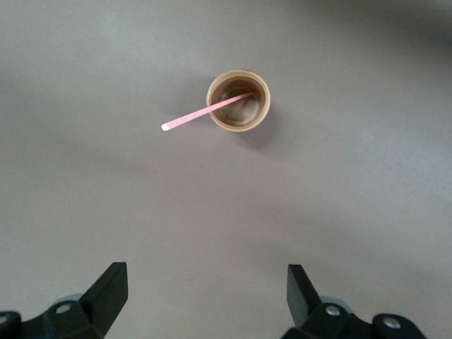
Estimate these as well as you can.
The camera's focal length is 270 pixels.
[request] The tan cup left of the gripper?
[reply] no
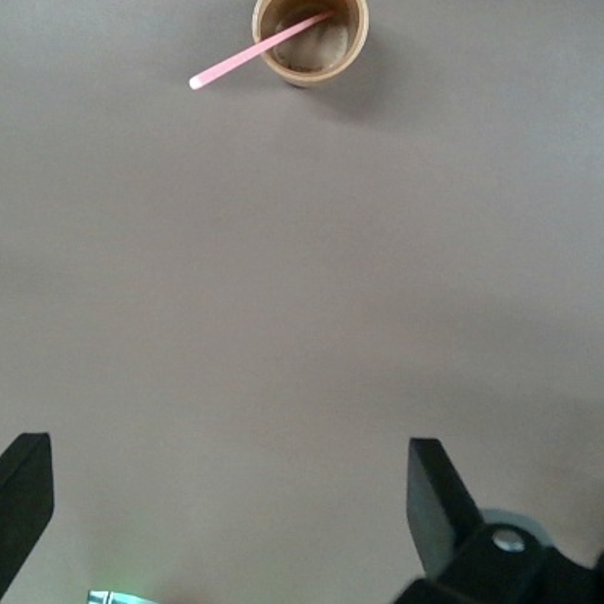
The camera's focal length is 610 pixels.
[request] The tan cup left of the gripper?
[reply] no
